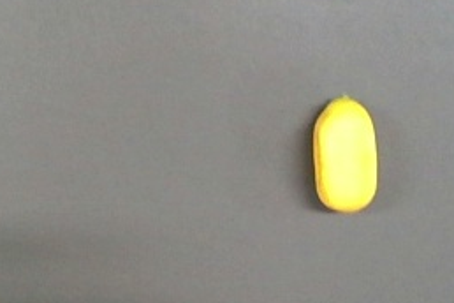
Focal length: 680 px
Prompt: If this photo were flipped left-to-right, on which side would the yellow lemon appear, left or right?
A. left B. right
Response: A.

Prompt: Suppose you trimmed away the left half of the picture. Would most of the yellow lemon remain?
A. yes B. no
Response: A.

